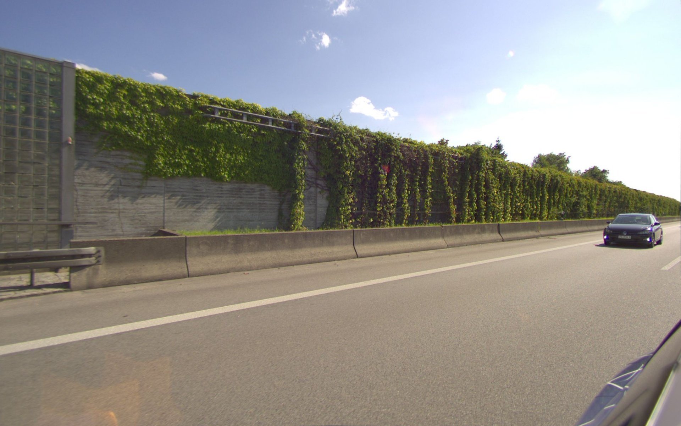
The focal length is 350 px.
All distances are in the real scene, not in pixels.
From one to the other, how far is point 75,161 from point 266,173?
4.87 m

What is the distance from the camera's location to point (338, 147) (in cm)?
1224

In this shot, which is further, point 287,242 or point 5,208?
point 287,242

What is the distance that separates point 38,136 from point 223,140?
404 centimetres

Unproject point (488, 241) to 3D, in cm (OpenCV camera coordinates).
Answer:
(700, 144, 1613)

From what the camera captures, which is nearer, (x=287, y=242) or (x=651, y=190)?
(x=287, y=242)

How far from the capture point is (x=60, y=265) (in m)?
6.17

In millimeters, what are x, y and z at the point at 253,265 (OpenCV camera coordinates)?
(-1971, 1300, 8457)

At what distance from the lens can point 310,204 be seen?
40.1 ft

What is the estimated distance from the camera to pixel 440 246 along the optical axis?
13582 millimetres

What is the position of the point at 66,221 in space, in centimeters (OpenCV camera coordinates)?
(-552, 25, 722)

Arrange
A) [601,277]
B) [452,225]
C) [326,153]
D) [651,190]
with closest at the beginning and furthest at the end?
1. [601,277]
2. [326,153]
3. [452,225]
4. [651,190]

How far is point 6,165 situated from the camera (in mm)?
6914

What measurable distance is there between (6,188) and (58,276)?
7.10ft

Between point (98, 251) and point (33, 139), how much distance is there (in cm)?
265

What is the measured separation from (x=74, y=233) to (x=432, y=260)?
351 inches

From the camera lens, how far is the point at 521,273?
27.4 ft

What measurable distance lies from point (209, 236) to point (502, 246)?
12.0 meters

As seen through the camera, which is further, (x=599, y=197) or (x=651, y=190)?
(x=651, y=190)

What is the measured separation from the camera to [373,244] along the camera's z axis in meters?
11.4

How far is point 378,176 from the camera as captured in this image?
541 inches

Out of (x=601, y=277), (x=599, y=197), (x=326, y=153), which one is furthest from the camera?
(x=599, y=197)

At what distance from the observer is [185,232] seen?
8797 millimetres
